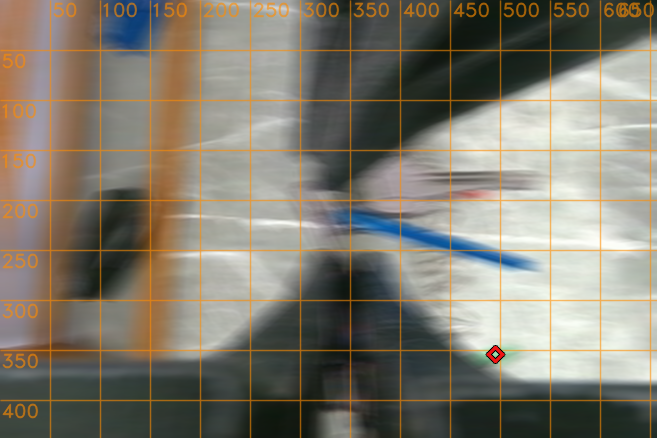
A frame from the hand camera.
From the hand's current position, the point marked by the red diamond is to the right.
